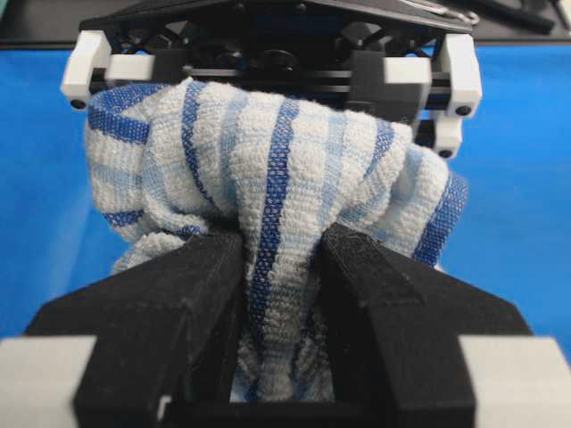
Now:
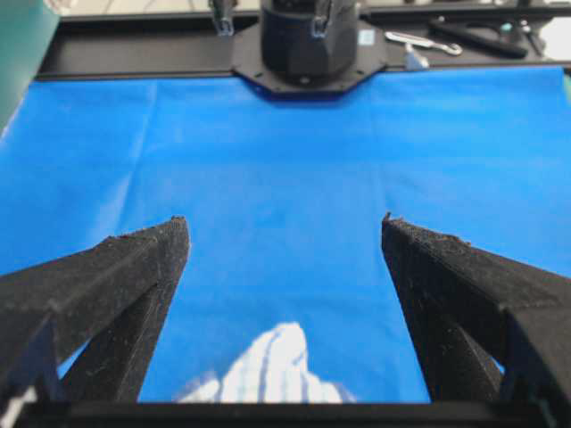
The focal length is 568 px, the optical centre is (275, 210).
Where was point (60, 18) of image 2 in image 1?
out of view
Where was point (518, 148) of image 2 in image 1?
[545, 146]
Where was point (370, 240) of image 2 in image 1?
hidden
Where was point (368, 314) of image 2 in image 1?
hidden
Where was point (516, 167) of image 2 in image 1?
[542, 170]
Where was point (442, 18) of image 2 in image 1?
out of view
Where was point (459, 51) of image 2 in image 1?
[477, 20]
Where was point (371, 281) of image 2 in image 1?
hidden
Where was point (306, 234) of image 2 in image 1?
hidden
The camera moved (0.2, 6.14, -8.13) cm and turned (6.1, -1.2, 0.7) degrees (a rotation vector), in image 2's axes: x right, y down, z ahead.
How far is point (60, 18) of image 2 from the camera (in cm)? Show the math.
In image 1: out of view, so can't triangulate
Depth ≈ 86.7 cm
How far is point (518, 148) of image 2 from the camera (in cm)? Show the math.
In image 1: (545, 146)
Lens distortion: small
Without the rotation = (545, 146) rotated by (-6.1, 1.2, -0.7) degrees = (557, 203)
Shift in y = 203 − 148 = 55 px
Pixels from centre = 203 − 210 = -7 px
Depth = (focal length × move down − pixels from centre × move ahead) / shift = (568 × 6.14 − (-7) × (-8.13)) / 55 = (3487.52 − 56.91) / 55 = 3430.61 / 55 = 62.4 cm
